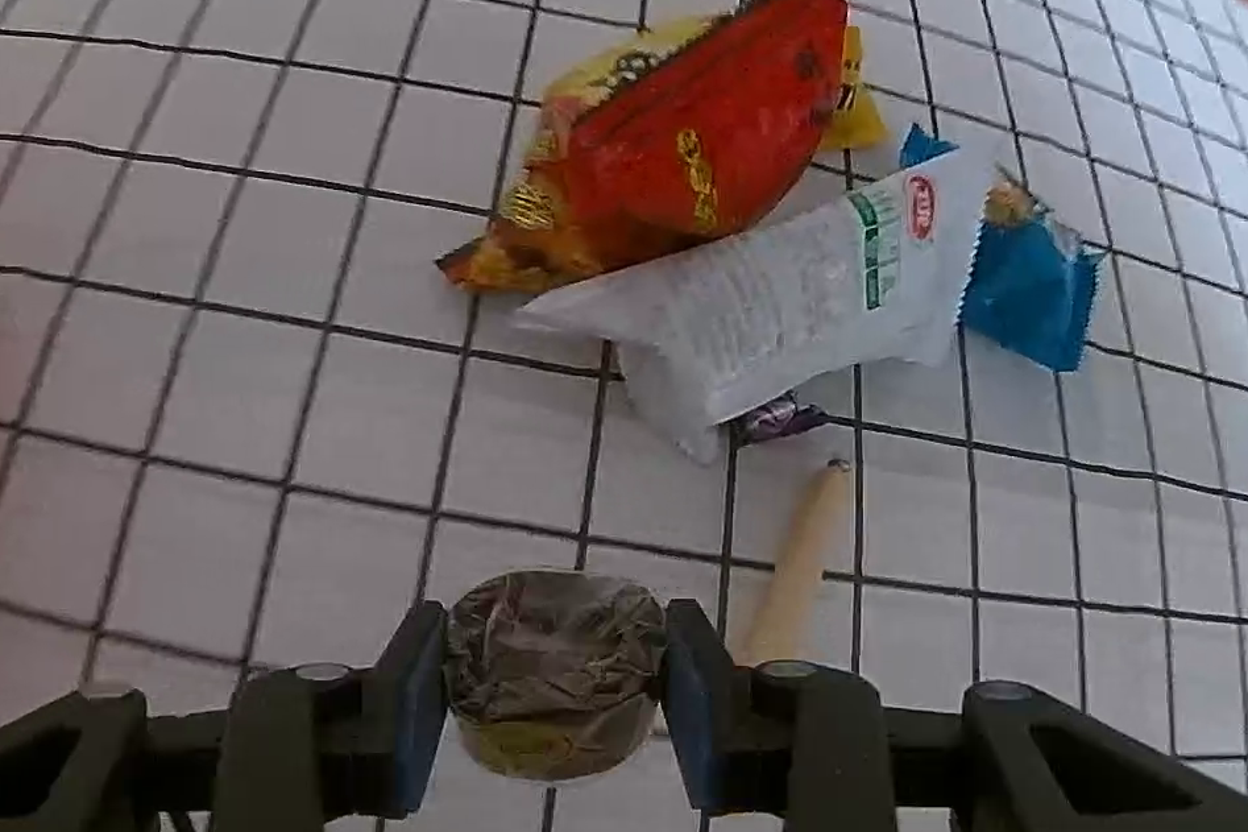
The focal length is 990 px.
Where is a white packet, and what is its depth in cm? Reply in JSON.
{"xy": [713, 328], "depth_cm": 22.4}
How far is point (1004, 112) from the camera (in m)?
0.35
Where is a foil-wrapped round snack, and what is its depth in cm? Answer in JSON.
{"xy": [552, 655], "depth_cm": 13.3}
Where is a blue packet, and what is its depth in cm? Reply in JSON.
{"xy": [1036, 276], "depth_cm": 27.3}
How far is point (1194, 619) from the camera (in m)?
0.27
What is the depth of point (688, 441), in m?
0.26
